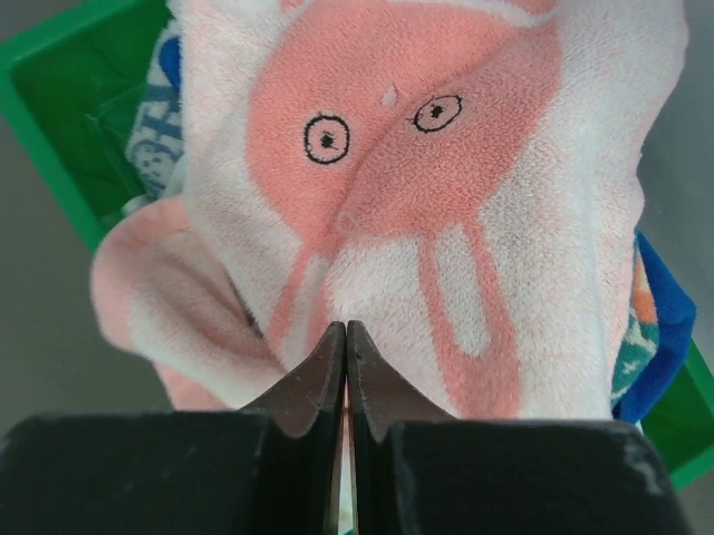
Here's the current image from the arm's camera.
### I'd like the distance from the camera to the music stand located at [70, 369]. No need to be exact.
I can't see the music stand here.

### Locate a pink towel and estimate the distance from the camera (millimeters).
[446, 167], 161 mm

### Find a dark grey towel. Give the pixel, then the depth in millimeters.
I can't tell, because I don't see any dark grey towel.

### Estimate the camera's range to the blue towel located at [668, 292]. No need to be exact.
roughly 198 mm

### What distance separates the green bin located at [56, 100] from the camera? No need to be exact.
roughly 222 mm

